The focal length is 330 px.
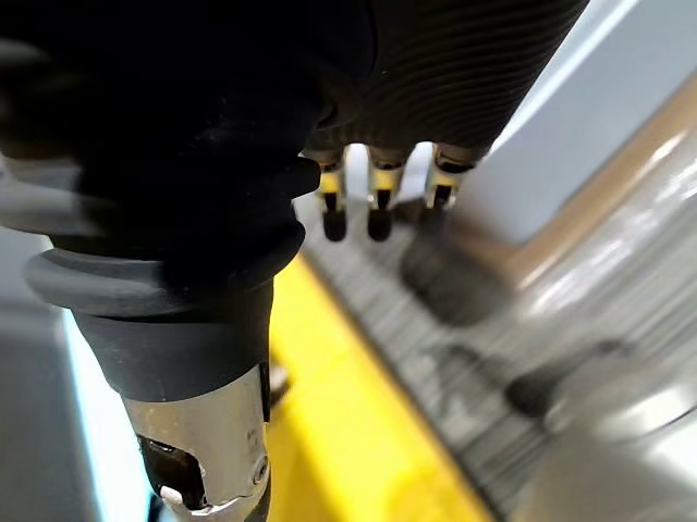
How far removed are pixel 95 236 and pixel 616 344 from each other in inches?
24.88

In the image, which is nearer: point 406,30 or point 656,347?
point 406,30

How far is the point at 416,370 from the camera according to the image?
2.042 ft

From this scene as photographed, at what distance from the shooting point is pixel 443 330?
0.61m

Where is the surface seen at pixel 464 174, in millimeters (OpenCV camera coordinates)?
(50, -39, 130)

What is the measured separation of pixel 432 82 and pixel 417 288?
0.60 m

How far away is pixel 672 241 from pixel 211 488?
0.66 m

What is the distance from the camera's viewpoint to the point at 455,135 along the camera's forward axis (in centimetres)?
9.4

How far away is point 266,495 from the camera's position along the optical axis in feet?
0.32

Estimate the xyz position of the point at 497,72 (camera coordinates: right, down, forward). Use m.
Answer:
(0.034, -0.043, 0.071)

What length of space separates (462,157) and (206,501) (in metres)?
0.12

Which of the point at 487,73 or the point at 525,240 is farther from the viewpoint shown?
the point at 525,240

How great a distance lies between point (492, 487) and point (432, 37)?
65.5 centimetres

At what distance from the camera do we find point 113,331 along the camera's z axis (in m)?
0.06

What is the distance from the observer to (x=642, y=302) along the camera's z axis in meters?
0.48

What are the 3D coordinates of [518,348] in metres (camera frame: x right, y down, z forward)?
(0.297, 0.123, 0.545)

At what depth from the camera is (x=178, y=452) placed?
0.07 meters

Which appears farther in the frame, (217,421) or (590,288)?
(590,288)

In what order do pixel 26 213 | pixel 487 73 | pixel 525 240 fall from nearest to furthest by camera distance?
pixel 26 213 < pixel 487 73 < pixel 525 240

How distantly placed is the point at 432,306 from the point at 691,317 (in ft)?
1.17

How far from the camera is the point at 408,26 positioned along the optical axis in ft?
0.19

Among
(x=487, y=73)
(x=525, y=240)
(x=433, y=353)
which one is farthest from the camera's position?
(x=433, y=353)

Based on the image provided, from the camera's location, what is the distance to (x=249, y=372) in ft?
0.24
